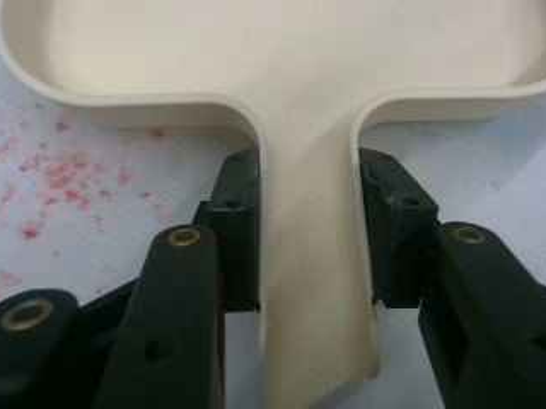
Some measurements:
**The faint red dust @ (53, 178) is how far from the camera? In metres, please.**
0.123 m, roughly.

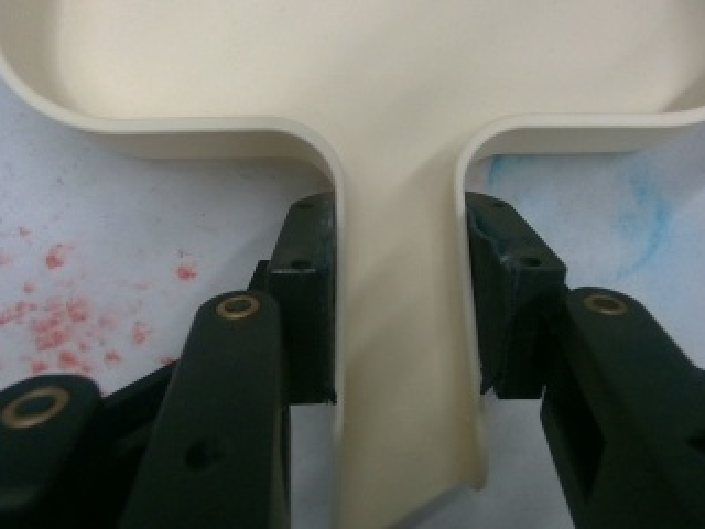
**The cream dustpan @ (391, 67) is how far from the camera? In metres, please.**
0.115 m, roughly.

